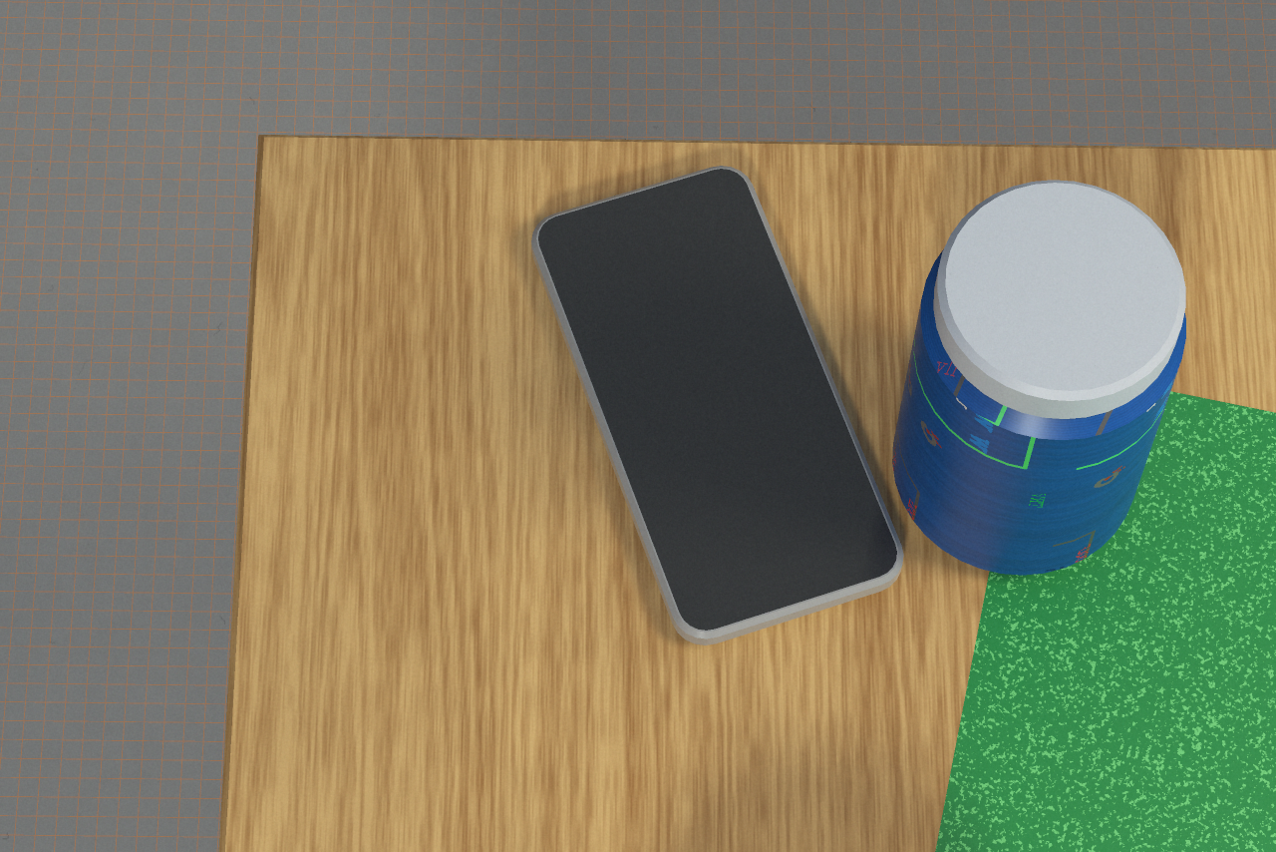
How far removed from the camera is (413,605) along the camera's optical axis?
106.2 centimetres

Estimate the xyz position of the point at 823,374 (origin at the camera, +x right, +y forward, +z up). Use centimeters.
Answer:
(5.5, 108.7, 1.5)

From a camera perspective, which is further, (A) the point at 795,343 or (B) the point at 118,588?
(B) the point at 118,588

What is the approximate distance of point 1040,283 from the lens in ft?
3.207

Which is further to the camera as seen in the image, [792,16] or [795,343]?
[792,16]

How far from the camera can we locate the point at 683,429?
3.539 ft

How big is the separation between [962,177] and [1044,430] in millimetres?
167

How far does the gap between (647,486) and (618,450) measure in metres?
0.014

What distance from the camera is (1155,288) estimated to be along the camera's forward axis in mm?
978

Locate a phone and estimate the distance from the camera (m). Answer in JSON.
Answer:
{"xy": [716, 405], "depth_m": 1.082}

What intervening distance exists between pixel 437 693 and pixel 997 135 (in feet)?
3.001

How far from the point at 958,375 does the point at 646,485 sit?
0.125m

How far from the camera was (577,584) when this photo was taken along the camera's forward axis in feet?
3.496

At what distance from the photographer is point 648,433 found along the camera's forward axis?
1.078m

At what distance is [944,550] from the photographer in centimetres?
106.5

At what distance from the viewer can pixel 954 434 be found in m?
1.002

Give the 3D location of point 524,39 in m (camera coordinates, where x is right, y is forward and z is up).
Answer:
(-0.059, 1.920, 0.203)

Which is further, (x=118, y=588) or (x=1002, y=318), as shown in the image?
(x=118, y=588)
